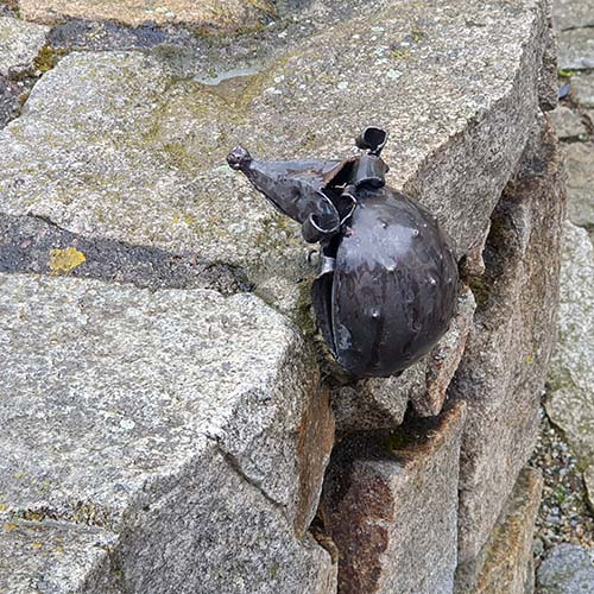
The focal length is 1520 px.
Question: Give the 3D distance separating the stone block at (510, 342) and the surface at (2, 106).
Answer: 561 mm

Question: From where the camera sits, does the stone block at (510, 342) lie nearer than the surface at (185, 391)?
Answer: no

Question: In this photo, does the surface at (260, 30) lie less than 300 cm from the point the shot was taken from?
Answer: yes

